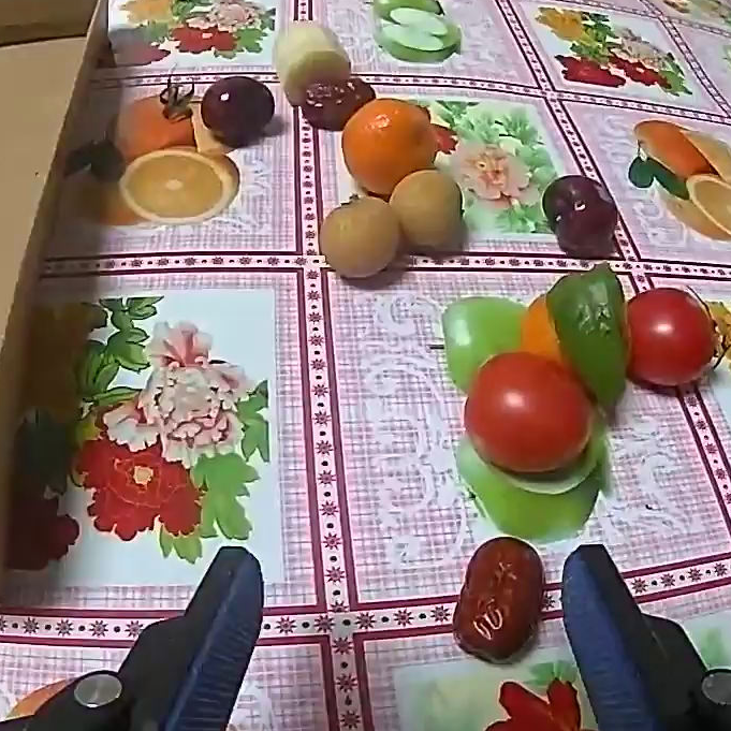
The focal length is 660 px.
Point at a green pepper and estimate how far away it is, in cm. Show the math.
Pixel: (588, 327)
Edges: (577, 273), (615, 405)
Size in the image = sqrt((615 - 577)^2 + (405 - 273)^2) = 137 px
Physical size ≈ 4.0 cm
Depth = focal length * physical size / size in the image = 660 * 4.0 / 137 = 19.3 cm
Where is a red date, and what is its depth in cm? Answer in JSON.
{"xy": [498, 613], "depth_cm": 14.7}
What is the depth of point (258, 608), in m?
0.113
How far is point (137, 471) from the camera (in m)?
0.169
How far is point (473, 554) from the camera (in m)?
0.171
